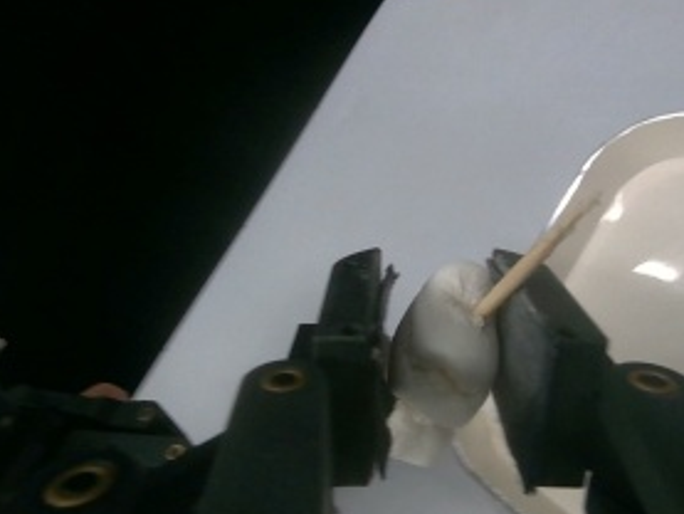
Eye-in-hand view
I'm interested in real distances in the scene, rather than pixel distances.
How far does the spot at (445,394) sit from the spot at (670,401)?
Approx. 0.033m.
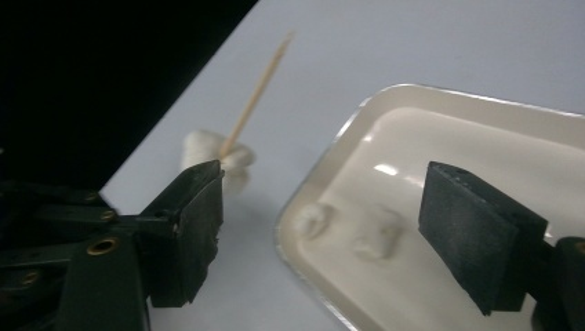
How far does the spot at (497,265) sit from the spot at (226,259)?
Approx. 0.207m.
